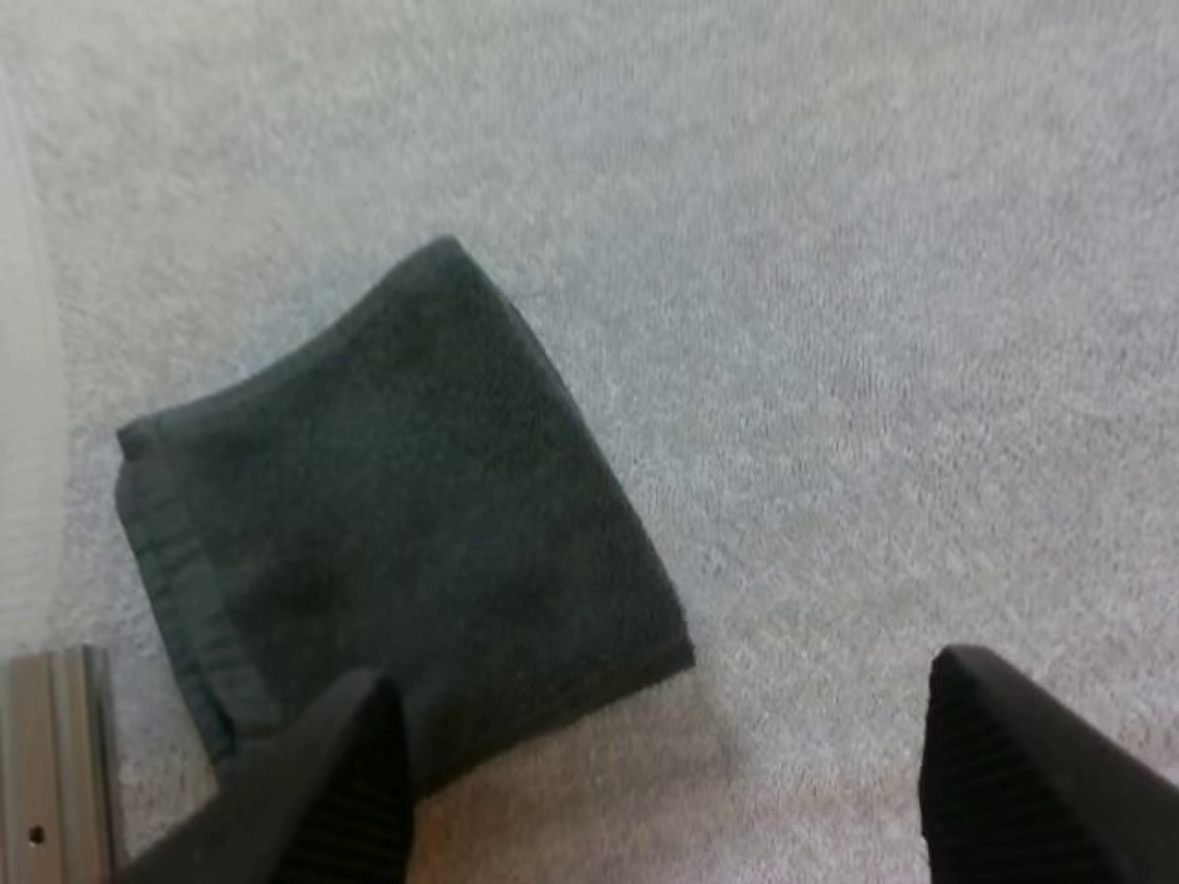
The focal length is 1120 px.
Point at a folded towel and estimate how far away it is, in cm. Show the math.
Pixel: (406, 533)
Endpoints: (167, 651), (593, 438)
Size in the image = √((593 - 167)² + (651 - 438)²) = 476 px
Physical size ≈ 14.8 cm
Distance from the camera = focal length × physical size / size in the image = 1120 × 14.8 / 476 = 34.8 cm
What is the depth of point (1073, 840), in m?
0.075
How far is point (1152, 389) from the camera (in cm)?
38.9
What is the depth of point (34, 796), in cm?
36.8
